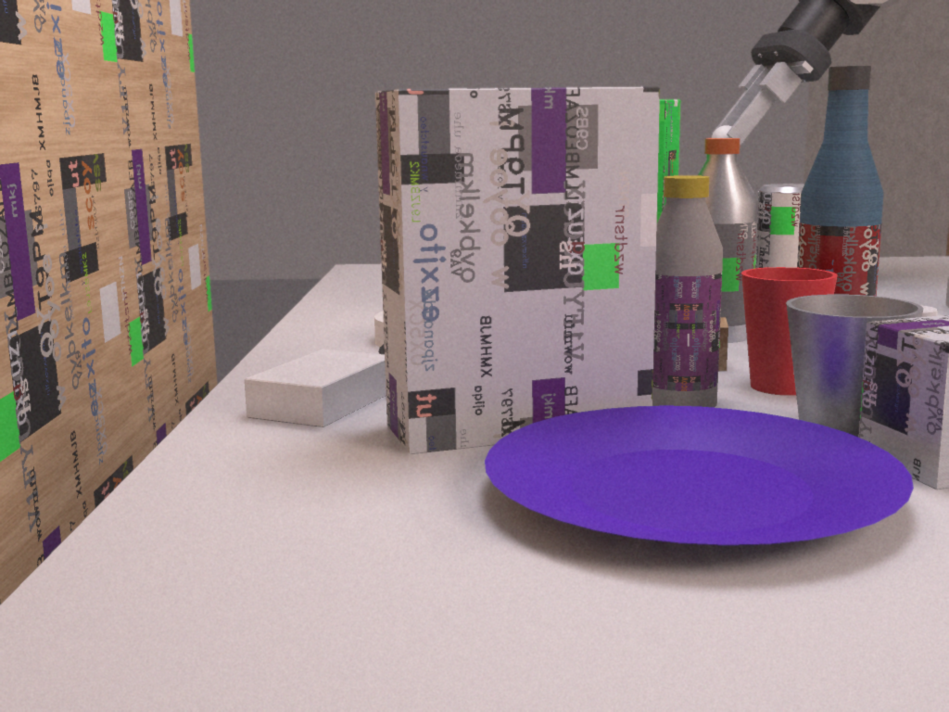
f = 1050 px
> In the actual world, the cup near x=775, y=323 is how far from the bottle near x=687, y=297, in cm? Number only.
8.4
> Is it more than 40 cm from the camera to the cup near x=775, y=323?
yes
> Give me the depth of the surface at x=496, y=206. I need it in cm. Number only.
62.4
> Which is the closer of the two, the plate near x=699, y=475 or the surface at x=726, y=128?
plate near x=699, y=475
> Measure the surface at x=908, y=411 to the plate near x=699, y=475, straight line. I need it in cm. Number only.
12.1
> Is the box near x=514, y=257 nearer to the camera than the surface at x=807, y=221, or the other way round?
box near x=514, y=257
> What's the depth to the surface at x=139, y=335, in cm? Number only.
117.4
